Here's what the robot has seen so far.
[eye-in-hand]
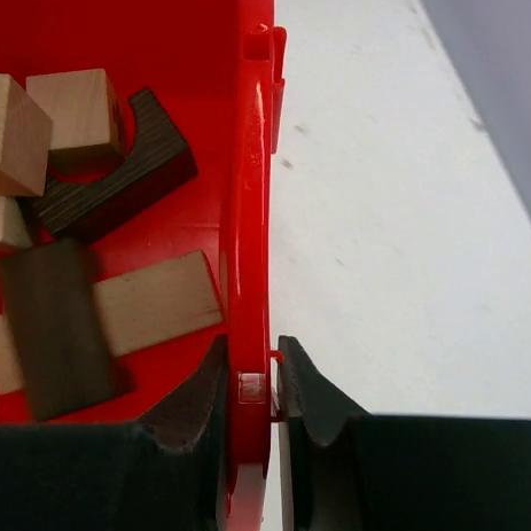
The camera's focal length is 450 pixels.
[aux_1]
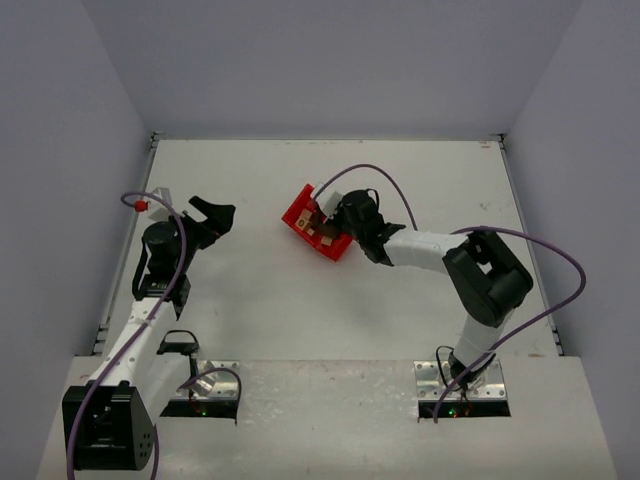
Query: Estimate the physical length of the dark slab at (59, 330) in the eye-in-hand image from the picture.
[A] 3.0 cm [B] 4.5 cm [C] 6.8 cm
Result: C
